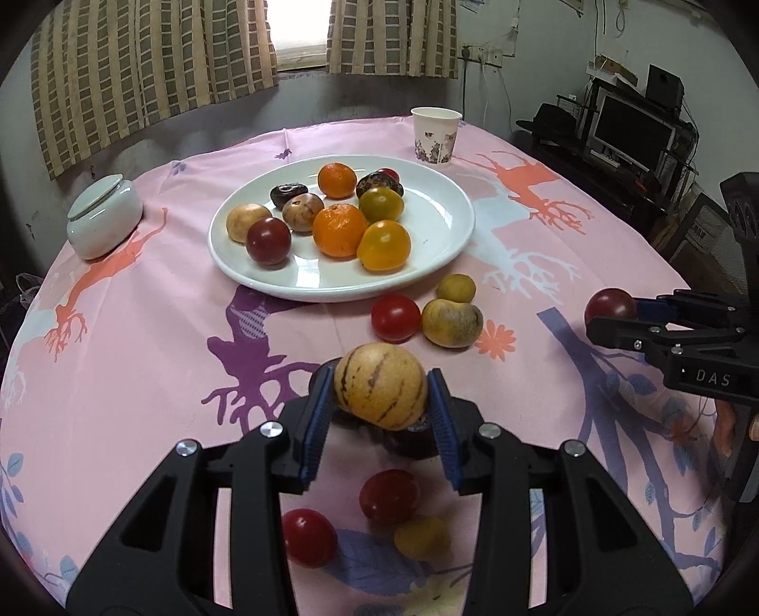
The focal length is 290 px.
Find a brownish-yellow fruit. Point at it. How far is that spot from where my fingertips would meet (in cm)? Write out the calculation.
Where the fingertips would meet: at (379, 376), depth: about 13.1 cm
Brownish-yellow fruit: at (380, 381), depth: about 10.3 cm
Ahead = object depth - fingertip depth = 10.3 - 13.1 = -2.8 cm
Right of the fingertips: about 0.1 cm
Down from the fingertips: about -0.5 cm
Distance = sqrt(ahead^2 + right^2 + down^2) = sqrt((-2.8)^2 + 0.1^2 + (-0.5)^2) = 2.8 cm
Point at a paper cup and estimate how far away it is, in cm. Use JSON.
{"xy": [436, 125], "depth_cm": 33.2}
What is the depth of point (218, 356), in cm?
18.3
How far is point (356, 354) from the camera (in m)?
0.114
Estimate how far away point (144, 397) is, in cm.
15.3
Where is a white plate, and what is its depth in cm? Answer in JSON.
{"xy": [439, 214], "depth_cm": 28.8}
